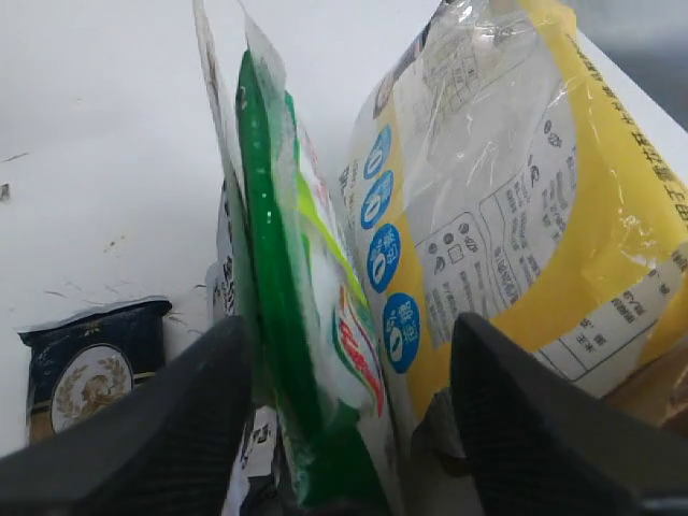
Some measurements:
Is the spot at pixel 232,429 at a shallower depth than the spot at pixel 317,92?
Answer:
Yes.
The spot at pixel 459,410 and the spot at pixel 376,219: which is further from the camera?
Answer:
The spot at pixel 376,219.
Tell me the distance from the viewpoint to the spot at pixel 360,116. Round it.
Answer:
0.34 metres.
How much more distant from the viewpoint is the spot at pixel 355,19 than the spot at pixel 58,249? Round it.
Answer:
0.20 metres.
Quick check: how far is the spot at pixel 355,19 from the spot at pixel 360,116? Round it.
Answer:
0.34 metres.
